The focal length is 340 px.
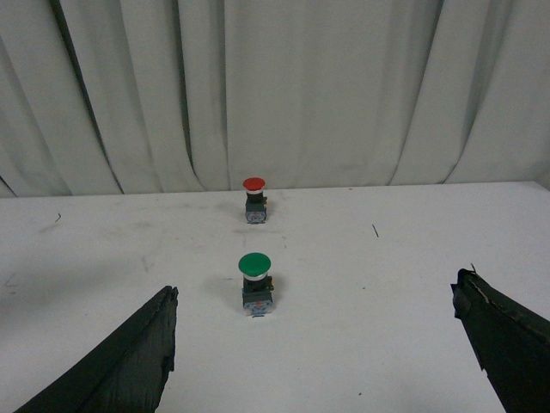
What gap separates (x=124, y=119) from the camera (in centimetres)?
61.1

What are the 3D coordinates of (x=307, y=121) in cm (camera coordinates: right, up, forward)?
(5.7, 16.1, 62.0)

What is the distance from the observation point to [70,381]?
0.064 metres

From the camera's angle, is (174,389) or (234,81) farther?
(234,81)

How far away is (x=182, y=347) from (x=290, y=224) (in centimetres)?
28.0

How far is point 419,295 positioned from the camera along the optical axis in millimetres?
454

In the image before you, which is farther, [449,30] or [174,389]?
[449,30]

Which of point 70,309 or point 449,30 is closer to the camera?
point 70,309

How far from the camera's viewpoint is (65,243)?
1.888ft

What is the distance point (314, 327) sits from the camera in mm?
414

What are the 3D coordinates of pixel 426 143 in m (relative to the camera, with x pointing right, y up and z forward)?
(0.284, 0.127, 0.640)

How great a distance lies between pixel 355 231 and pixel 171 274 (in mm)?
304

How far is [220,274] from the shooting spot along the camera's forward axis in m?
0.498

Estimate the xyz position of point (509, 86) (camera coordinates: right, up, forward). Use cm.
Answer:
(39.8, 21.2, 57.7)

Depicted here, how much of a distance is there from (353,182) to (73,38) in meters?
0.550

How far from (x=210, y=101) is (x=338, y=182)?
0.976 ft

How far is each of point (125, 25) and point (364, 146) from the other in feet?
1.472

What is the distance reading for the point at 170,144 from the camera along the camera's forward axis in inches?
24.91

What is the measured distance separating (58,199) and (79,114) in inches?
8.15

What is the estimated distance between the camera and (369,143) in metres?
0.647

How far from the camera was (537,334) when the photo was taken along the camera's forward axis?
2.85 inches

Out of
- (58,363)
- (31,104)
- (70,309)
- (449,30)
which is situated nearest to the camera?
(58,363)

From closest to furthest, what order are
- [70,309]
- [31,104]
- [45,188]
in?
[70,309] → [31,104] → [45,188]
